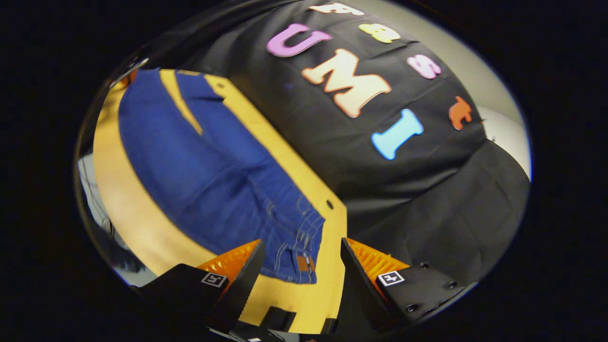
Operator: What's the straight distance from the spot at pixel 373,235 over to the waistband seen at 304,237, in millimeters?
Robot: 635mm
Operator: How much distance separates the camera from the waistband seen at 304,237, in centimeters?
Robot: 36.9cm
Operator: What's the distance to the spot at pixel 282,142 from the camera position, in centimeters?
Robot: 67.5cm
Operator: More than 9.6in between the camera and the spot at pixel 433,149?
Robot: yes
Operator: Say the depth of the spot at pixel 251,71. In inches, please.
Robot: 21.3in
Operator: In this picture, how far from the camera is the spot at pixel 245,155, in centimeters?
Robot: 40.0cm
